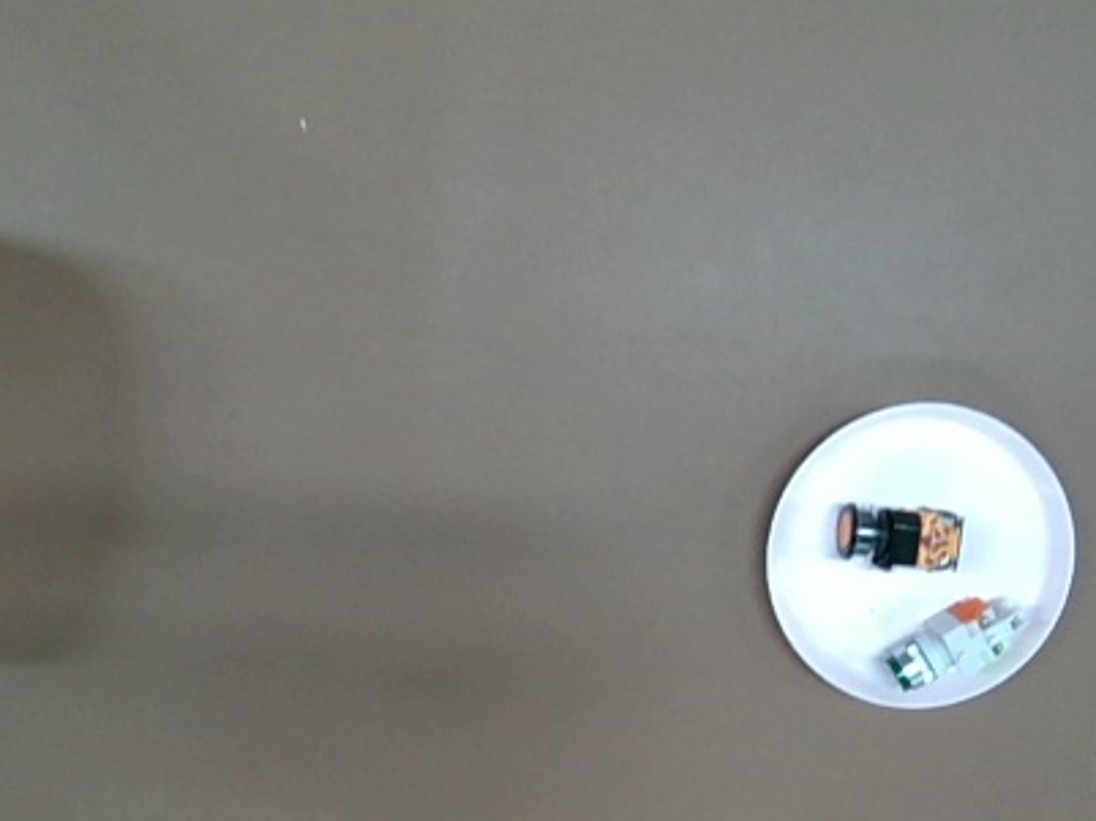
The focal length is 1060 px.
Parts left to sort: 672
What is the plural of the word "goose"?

Geese

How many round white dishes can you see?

You can see one round white dish.

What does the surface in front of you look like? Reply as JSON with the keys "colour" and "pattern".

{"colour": "greyish brown", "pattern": "plain"}

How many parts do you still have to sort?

You still have 672 parts to sort.

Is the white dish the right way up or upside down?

The right way up

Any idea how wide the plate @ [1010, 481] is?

18.4 centimetres.

